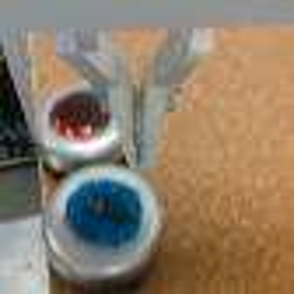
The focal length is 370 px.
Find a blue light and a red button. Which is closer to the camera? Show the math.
Blue light: at (103, 215), depth ≈ 19.9 cm
Red button: at (78, 117), depth ≈ 24.2 cm
Compare the depths: 19.9 < 24.2
Closer: blue light
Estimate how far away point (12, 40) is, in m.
0.989
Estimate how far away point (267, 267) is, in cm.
23.0
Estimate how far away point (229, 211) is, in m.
0.252
